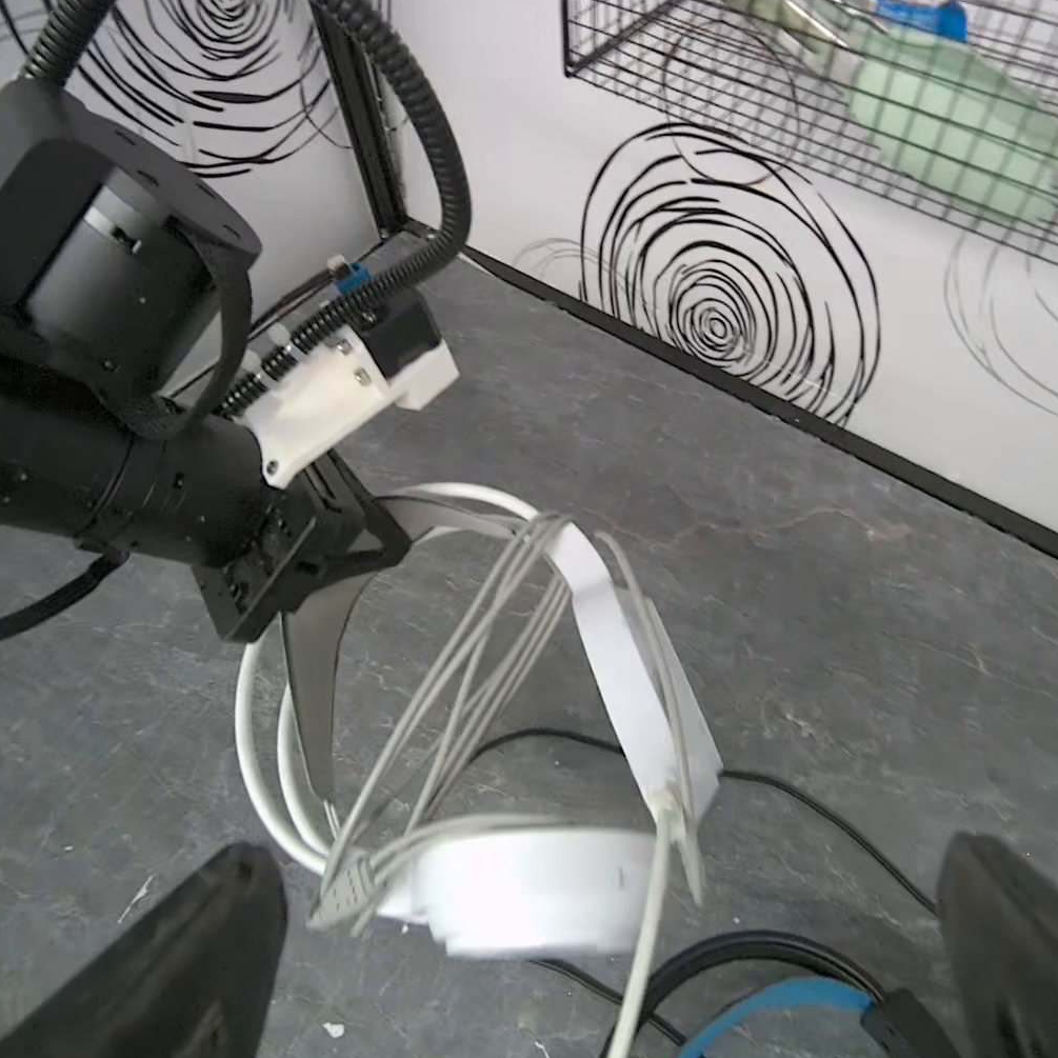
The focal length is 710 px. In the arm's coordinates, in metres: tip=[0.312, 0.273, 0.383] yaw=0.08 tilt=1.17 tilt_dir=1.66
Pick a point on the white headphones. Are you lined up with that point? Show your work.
White headphones: at (515, 887)
Going straight down, the gripper lands at: (618, 1046)
Error right in the picture ~ -0.033 m
Error up in the picture ~ 0.030 m
Picture right, in the arm's axes = (cos(yaw), sin(yaw)) = (cos(0.08), sin(0.08)) = (0.997, 0.080)
Picture up, in the arm's axes = (-sin(yaw), cos(yaw)) = (-0.080, 0.997)
Move = error right * picture right + error up * picture up = -0.033 * (0.997, 0.080) + 0.030 * (-0.080, 0.997) = (-0.035, 0.027) m
Goal = tip + move = (0.312, 0.273) + (-0.035, 0.027) = (0.277, 0.300) m
Distance to move = sqrt((-0.035)**2 + 0.027**2) = 0.044 m
Lined up (within 0.02 m)? 0.044 >= 0.02, so no
